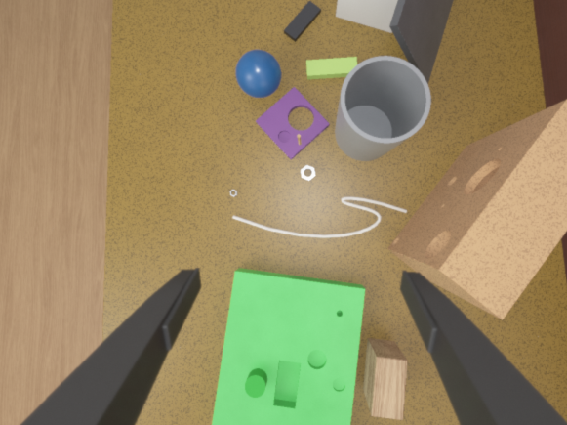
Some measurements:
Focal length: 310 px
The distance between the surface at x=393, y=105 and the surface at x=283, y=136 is 16.2 cm.
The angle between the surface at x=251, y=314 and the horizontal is 0 degrees.
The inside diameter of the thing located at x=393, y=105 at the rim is 8.7 cm.
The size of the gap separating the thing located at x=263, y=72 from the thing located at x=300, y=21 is 5.5 cm.
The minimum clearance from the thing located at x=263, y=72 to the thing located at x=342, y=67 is 4.0 cm.
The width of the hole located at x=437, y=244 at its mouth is 3.5 cm.
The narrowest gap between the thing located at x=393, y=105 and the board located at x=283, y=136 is 0.9 cm.
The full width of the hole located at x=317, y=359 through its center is 2.5 cm.
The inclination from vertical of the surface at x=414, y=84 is 1 degree.
